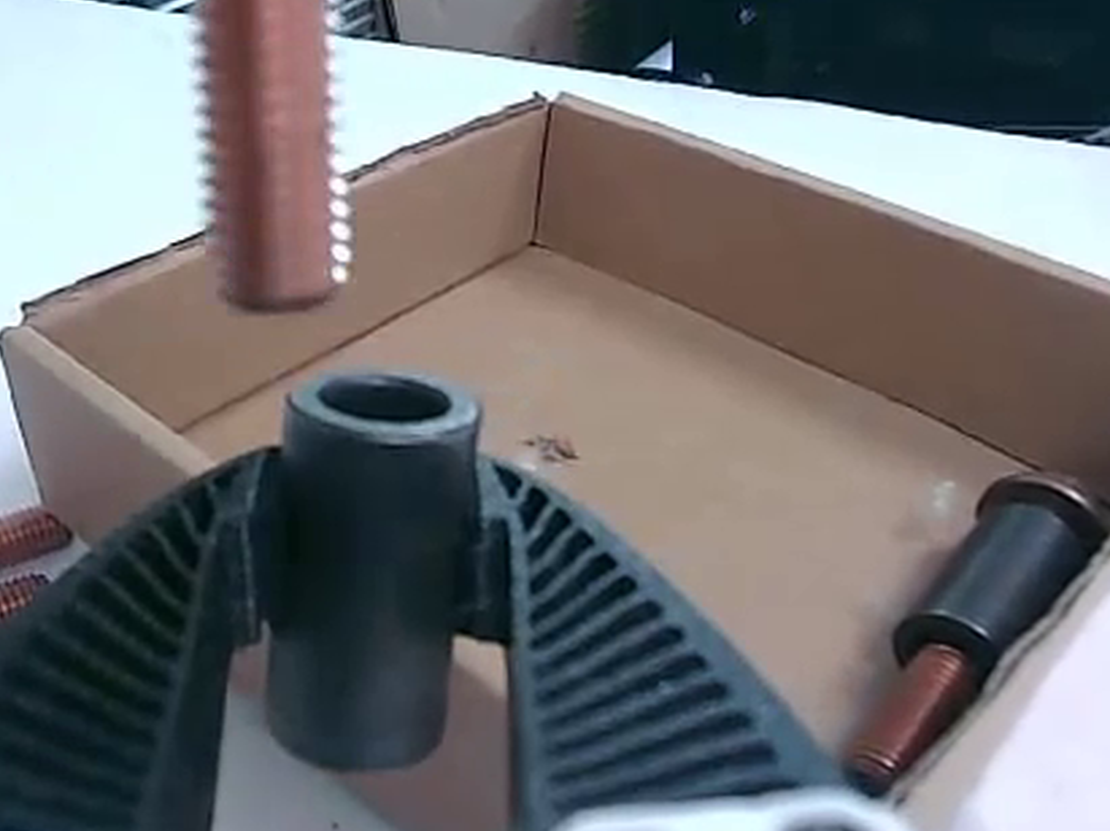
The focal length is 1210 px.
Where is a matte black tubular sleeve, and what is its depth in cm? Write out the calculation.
Location: (379, 446)
Edge pixels: (348, 768), (390, 373)
Apparent size = √((390 - 348)² + (768 - 373)²) = 397 px
Physical size ≈ 3.9 cm
Distance from the camera = focal length × physical size / apparent size = 1210 × 3.9 / 397 = 11.9 cm
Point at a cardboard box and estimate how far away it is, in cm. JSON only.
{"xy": [787, 373], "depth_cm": 27.3}
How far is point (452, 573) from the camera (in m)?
0.12
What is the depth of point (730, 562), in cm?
22.2
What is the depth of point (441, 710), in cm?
12.4
